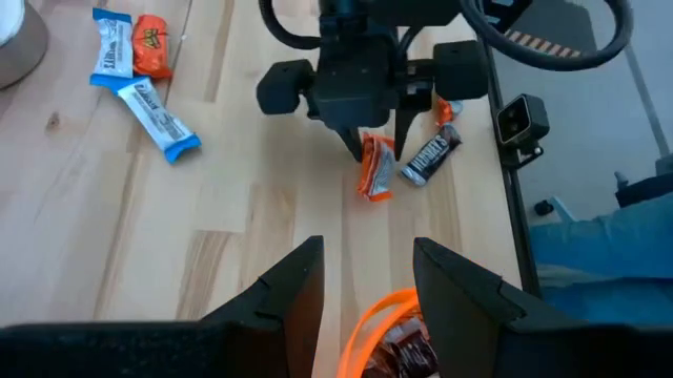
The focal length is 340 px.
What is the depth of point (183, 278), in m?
0.270
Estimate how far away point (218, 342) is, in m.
0.035
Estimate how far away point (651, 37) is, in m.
2.183
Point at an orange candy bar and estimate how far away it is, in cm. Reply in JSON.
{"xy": [150, 30], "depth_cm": 33.1}
